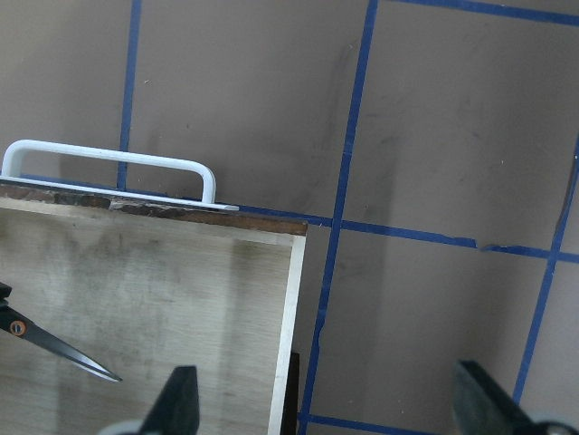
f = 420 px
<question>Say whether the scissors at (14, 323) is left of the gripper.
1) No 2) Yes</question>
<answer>2)</answer>
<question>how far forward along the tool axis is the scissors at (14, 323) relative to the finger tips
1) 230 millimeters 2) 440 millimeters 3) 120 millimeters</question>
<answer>3)</answer>
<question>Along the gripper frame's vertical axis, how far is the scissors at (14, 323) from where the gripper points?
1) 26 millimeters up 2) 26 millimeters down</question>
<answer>2)</answer>
